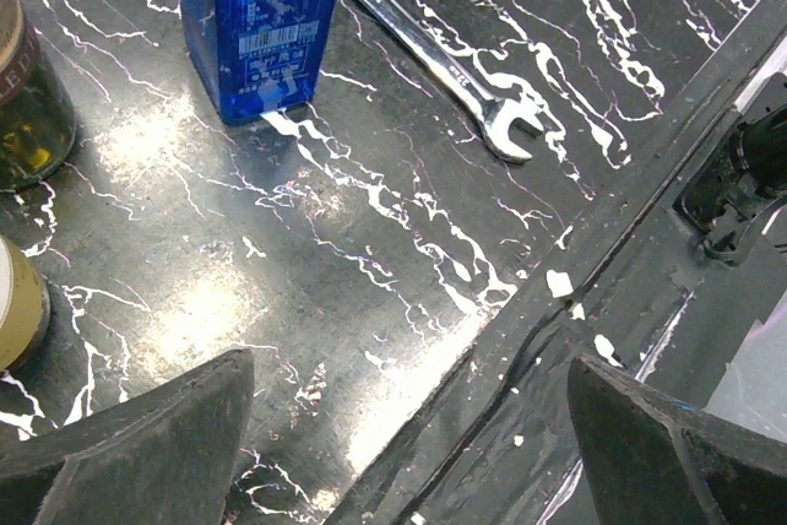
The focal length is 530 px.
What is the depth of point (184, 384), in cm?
11.4
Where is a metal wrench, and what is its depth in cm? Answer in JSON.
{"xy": [497, 111], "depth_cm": 36.4}
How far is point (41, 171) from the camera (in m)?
0.262
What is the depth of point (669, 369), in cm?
36.9
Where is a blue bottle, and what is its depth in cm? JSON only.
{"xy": [255, 39], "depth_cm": 25.1}
